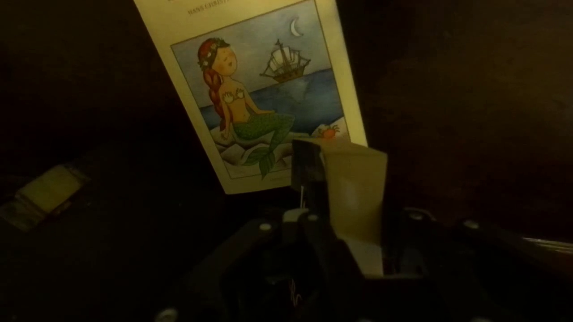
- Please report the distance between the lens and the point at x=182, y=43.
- 0.235 metres, roughly.
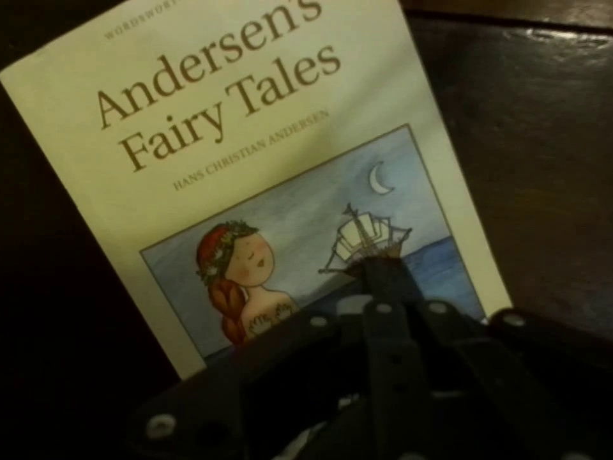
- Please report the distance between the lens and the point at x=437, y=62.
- 0.168 metres, roughly.
